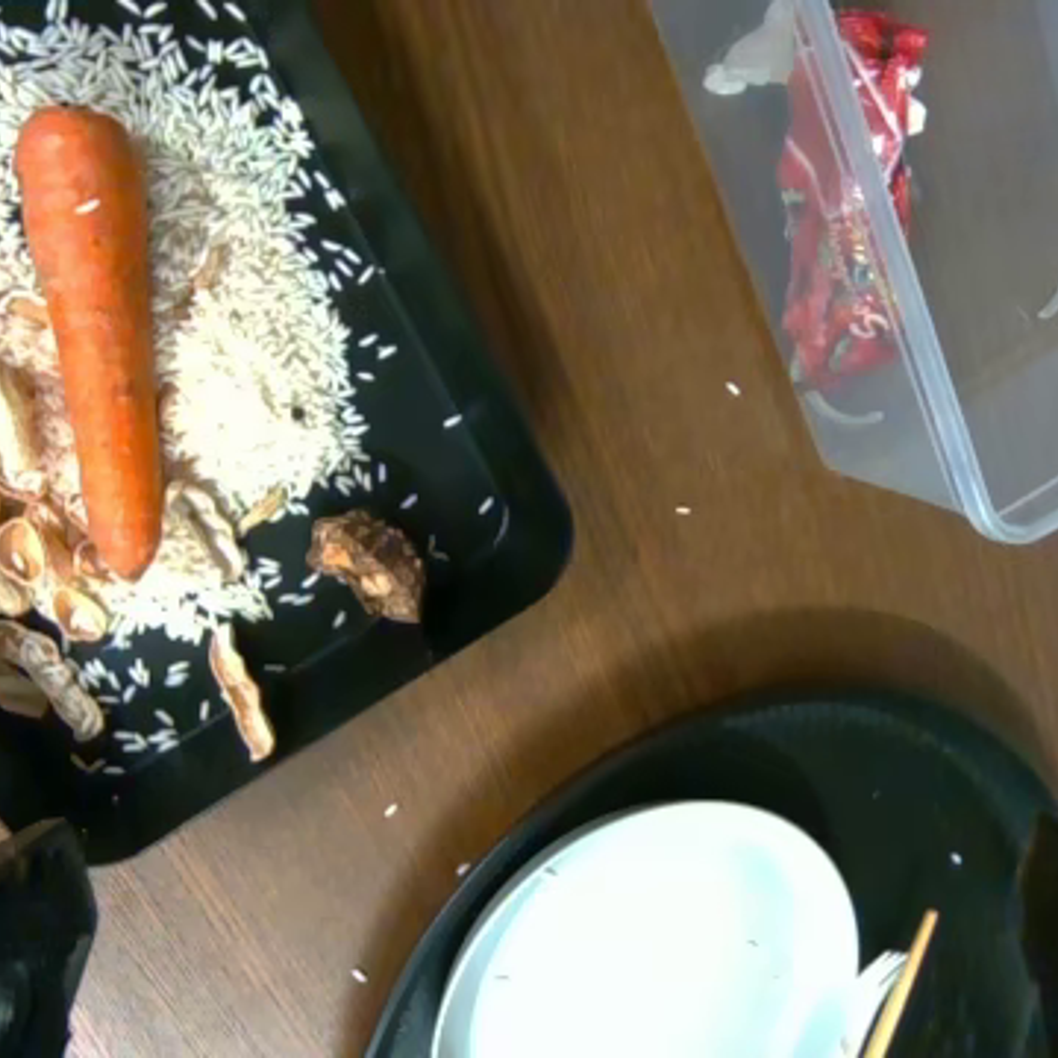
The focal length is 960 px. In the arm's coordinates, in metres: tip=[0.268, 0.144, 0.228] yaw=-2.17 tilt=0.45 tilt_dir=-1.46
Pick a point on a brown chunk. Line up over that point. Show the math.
Brown chunk: at (365, 556)
Going straight down, the gripper lands at: (311, 520)
Offset right in the picture ≈ 0.015 m
Offset up in the picture ≈ -0.010 m
Picture right, in the arm's axes = (cos(yaw), sin(yaw)) = (cos(-2.17), sin(-2.17)) = (-0.564, -0.826)
Picture up, in the arm's axes = (-sin(yaw), cos(yaw)) = (0.826, -0.564)
Move = offset right * picture right + offset up * picture up = 0.015 * (-0.564, -0.826) + (-0.010) * (0.826, -0.564) = (-0.017, -0.007) m
Target = tip + move = (0.268, 0.144) + (-0.017, -0.007) = (0.251, 0.137) m
Distance to move = sqrt((-0.017)^2 + (-0.007)^2) = 0.018 m
Lined up before moving (within 0.02 m)? 0.018 < 0.02, so yes
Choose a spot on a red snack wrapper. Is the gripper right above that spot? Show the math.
Red snack wrapper: at (836, 321)
Going straight down, the gripper lands at: (311, 520)
Offset right in the picture ≈ 0.166 m
Offset up in the picture ≈ 0.065 m
Picture right, in the arm's axes = (cos(yaw), sin(yaw)) = (cos(-2.17), sin(-2.17)) = (-0.564, -0.826)
Picture up, in the arm's axes = (-sin(yaw), cos(yaw)) = (0.826, -0.564)
Move = offset right * picture right + offset up * picture up = 0.166 * (-0.564, -0.826) + 0.065 * (0.826, -0.564) = (-0.040, -0.174) m
Target = tip + move = (0.268, 0.144) + (-0.040, -0.174) = (0.228, -0.030) m
Distance to move = sqrt((-0.040)^2 + (-0.174)^2) = 0.179 m
Lined up (within 0.02 m)? 0.179 >= 0.02, so no
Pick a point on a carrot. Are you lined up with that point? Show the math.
Carrot: at (77, 160)
Going straight down, the gripper lands at: (311, 520)
Offset right in the picture ≈ -0.060 m
Offset up in the picture ≈ 0.103 m
Picture right, in the arm's axes = (cos(yaw), sin(yaw)) = (cos(-2.17), sin(-2.17)) = (-0.564, -0.826)
Picture up, in the arm's axes = (-sin(yaw), cos(yaw)) = (0.826, -0.564)
Move = offset right * picture right + offset up * picture up = -0.060 * (-0.564, -0.826) + 0.103 * (0.826, -0.564) = (0.119, -0.009) m
Target = tip + move = (0.268, 0.144) + (0.119, -0.009) = (0.387, 0.135) m
Distance to move = sqrt(0.119^2 + (-0.009)^2) = 0.119 m
Lined up (within 0.02 m)? 0.119 >= 0.02, so no
